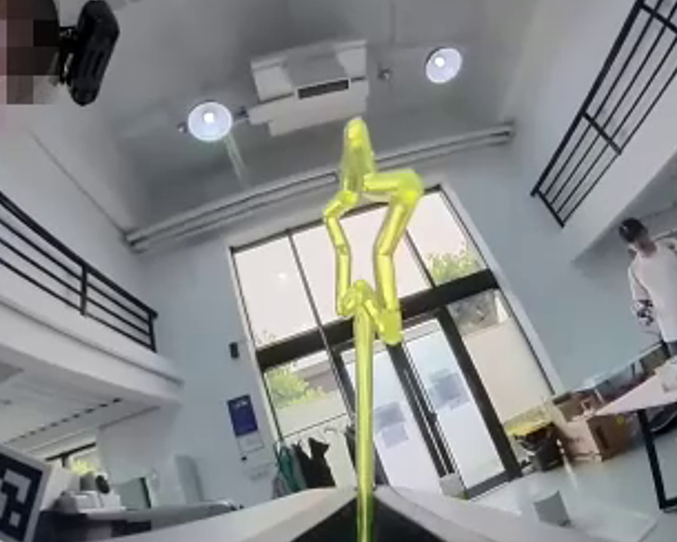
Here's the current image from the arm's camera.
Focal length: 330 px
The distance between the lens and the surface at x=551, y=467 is 9.7 feet.
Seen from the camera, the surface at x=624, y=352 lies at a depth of 11.3 feet.
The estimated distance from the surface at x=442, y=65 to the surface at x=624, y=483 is 16.1 feet.
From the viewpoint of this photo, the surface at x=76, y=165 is 11.1 feet away.
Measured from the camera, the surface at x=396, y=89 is 16.8 feet away.
